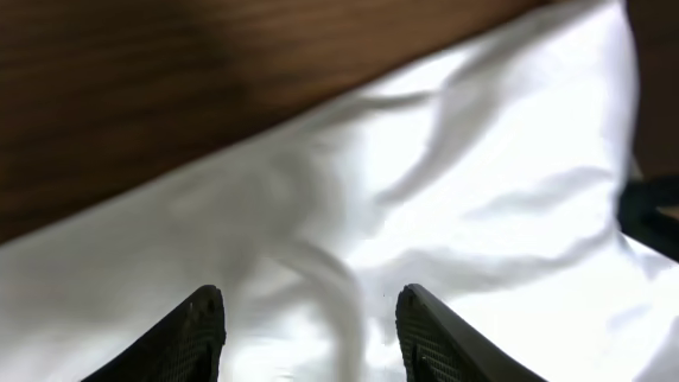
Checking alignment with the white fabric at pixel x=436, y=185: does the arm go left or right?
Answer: right
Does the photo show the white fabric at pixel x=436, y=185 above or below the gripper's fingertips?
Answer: above
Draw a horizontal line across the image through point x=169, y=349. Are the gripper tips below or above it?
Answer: above
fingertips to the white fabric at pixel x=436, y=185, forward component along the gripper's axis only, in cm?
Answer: 7
